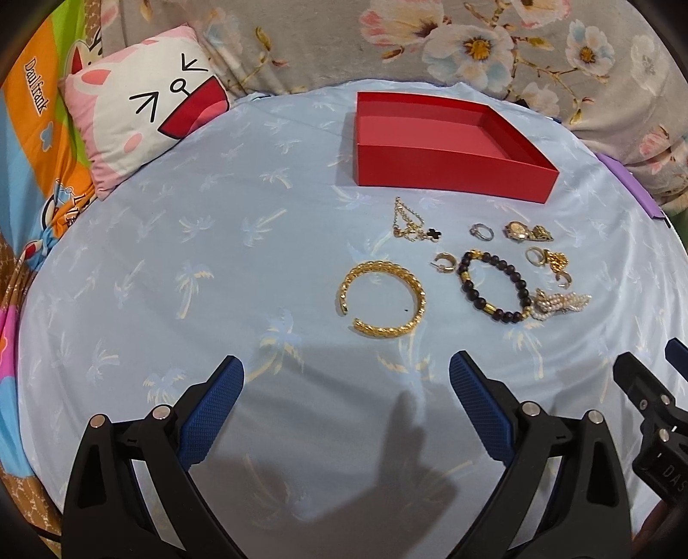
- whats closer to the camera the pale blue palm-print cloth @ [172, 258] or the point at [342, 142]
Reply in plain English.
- The pale blue palm-print cloth @ [172, 258] is closer.
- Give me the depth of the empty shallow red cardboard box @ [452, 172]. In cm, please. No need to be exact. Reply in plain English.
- Depth: 24 centimetres.
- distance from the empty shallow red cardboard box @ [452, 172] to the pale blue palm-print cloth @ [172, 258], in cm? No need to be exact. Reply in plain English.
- roughly 29 centimetres
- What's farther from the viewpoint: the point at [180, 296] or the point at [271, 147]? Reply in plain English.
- The point at [271, 147] is the more distant one.
